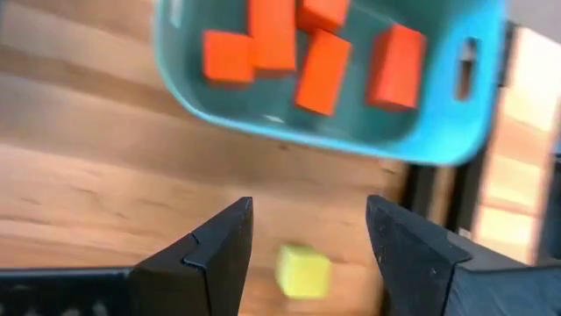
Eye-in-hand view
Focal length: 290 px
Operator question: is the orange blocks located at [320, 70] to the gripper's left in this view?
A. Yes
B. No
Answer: B.
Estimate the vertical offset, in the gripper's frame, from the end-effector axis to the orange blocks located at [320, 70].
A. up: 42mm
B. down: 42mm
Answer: A.
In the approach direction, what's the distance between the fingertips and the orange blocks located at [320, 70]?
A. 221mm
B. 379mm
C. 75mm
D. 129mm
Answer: D.
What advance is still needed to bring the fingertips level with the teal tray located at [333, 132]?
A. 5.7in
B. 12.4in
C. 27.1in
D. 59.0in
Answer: A.
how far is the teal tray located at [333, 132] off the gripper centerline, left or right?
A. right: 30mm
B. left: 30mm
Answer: A.
